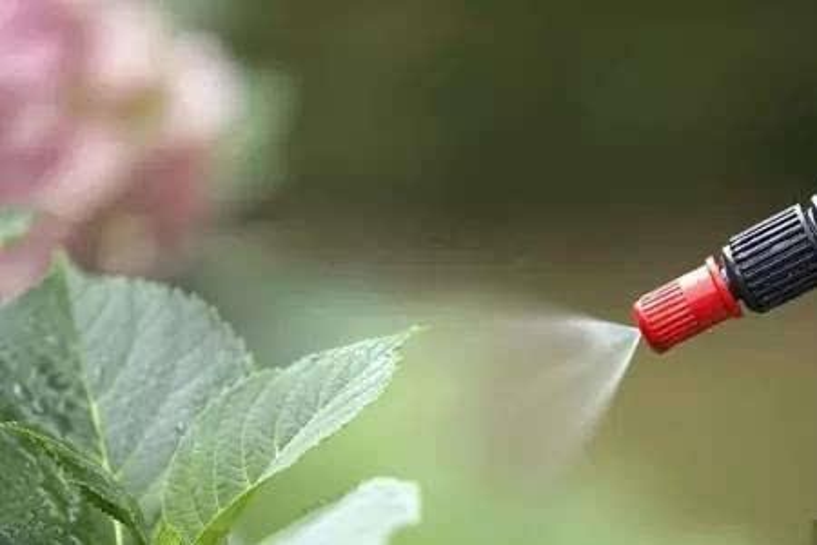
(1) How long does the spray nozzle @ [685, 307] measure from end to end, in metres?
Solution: 0.024 metres
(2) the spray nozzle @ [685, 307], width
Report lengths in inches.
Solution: 0.6 inches
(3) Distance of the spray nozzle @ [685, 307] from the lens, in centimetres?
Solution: 55.6 centimetres
